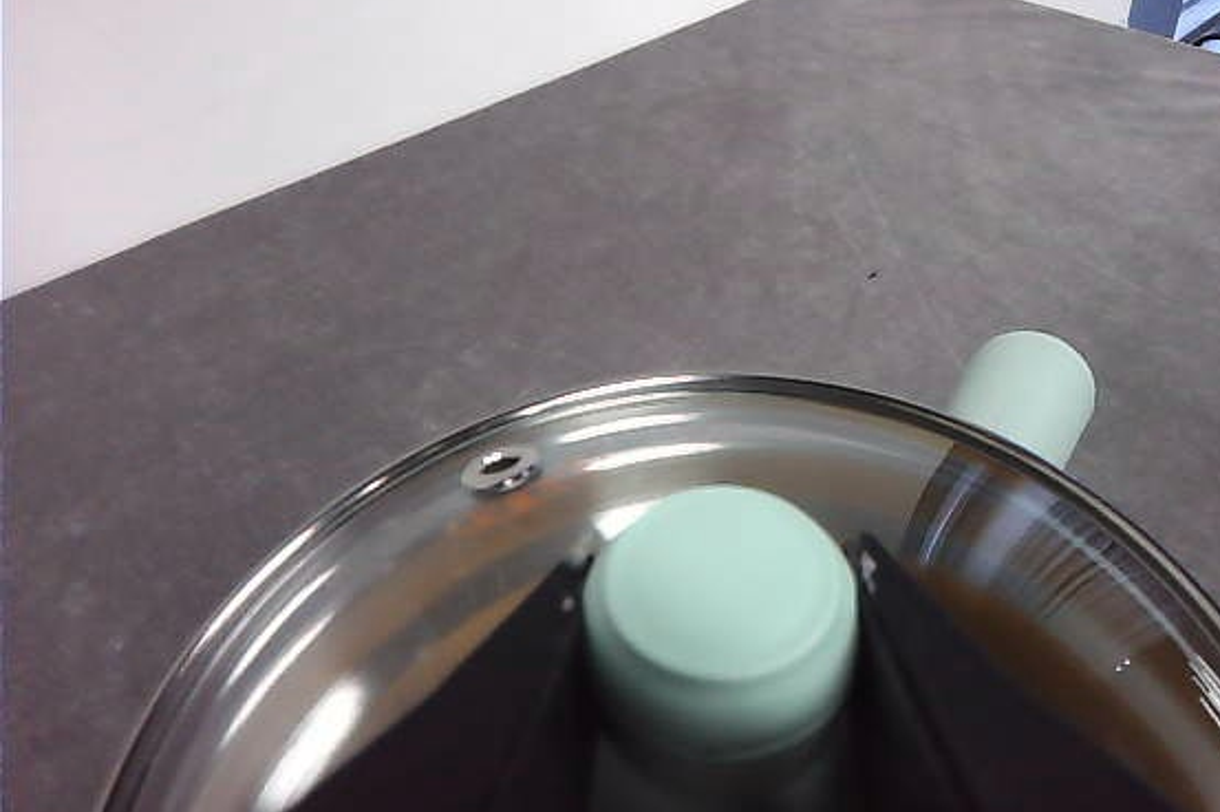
### need width of the mint-green knob at <718, 605>
(Unit: inches) Answer in JSON.
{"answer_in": 1.0}

### Next, the distance between the lid at <349, 623> and the mint-green knob at <718, 605>. (Unit: inches) Answer in JSON.
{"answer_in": 3.2}

### What depth does the camera see the lid at <349, 623> at (inches)? Answer in JSON.
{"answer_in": 6.3}

